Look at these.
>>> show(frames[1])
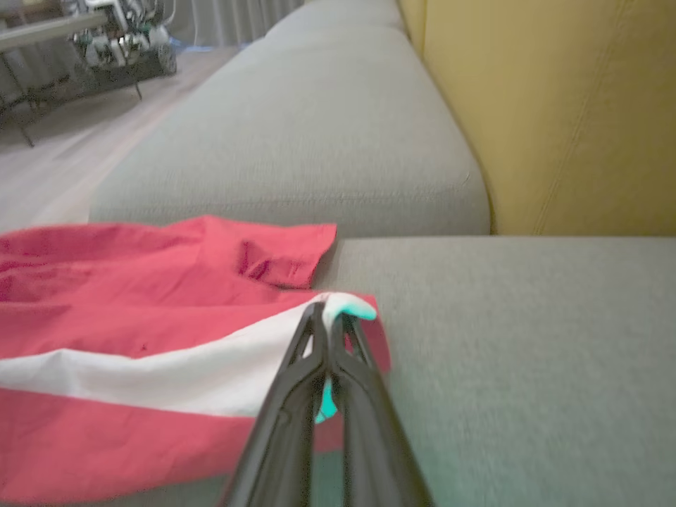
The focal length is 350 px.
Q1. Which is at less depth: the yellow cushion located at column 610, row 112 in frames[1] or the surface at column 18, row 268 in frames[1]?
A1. The surface at column 18, row 268 in frames[1].

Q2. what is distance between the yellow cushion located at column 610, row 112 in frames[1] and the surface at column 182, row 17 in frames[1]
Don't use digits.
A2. One hundred thirty-five inches.

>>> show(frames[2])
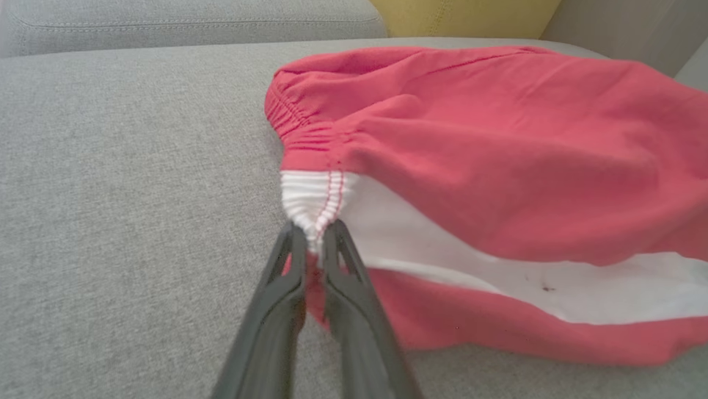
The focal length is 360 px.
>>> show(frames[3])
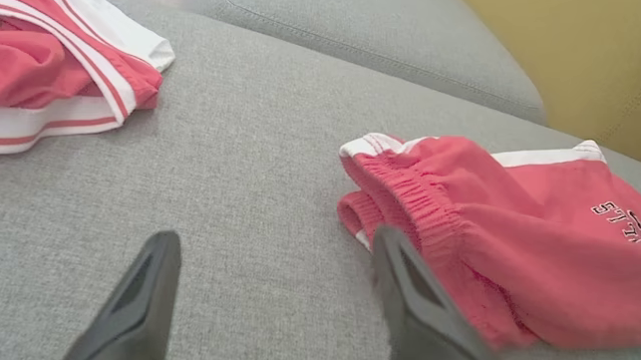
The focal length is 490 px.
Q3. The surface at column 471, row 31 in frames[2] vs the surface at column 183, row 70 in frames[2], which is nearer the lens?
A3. The surface at column 183, row 70 in frames[2].

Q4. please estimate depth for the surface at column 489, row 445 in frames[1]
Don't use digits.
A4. Six inches.

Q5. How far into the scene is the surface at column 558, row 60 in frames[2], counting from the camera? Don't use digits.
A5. Eight inches.

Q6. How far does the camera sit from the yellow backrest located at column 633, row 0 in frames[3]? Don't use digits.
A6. Twenty-eight inches.

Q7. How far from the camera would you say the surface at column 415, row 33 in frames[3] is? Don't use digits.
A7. Twenty-seven inches.

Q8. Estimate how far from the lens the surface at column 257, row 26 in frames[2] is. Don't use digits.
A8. Eighteen inches.

